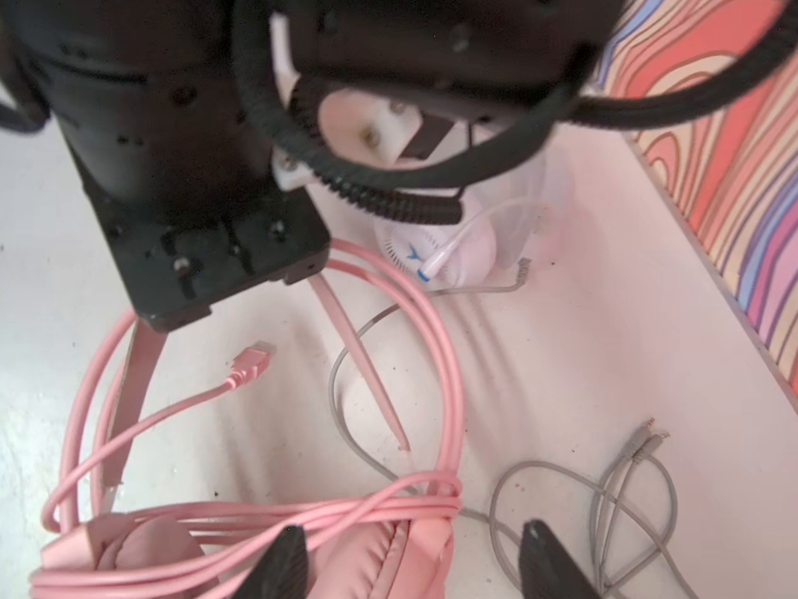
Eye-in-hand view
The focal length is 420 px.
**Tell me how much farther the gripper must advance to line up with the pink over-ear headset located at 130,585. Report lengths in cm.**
2.5 centimetres

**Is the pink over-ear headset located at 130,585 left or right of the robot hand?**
Left

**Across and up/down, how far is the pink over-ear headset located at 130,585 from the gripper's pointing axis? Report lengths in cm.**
9.3 centimetres to the left, 5.3 centimetres down

